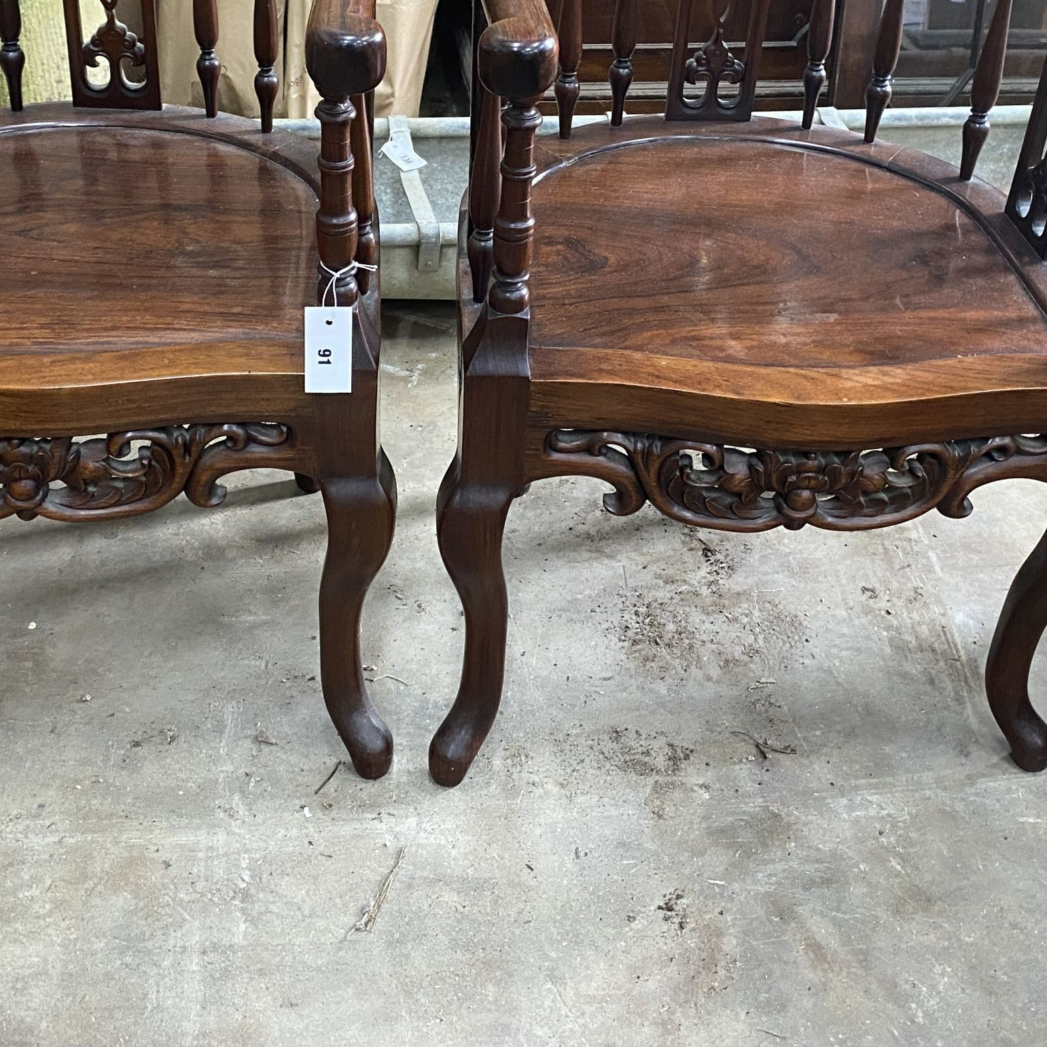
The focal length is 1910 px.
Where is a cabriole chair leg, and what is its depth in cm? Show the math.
Location: (482, 617)
Opposite edges: (458, 458), (458, 784)
Span in pixels = 784 - 458 = 326 px
True span ≈ 26.3 cm
Distance from the camera = focal length · true span / span in pixels = 1910 · 26.3 / 326 = 154.1 cm
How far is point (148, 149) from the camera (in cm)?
170.5
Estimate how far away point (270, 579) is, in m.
1.860
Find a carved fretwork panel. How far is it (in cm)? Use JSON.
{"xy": [26, 468], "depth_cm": 144.6}
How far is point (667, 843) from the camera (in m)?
1.596
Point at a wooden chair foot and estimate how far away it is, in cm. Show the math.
Location: (344, 609)
Opposite edges: (356, 768), (376, 454)
Span in pixels = √((376 - 356)² + (768 - 454)²) = 315 px
True span ≈ 25.3 cm
Distance from the camera = focal length · true span / span in pixels = 1910 · 25.3 / 315 = 153.4 cm
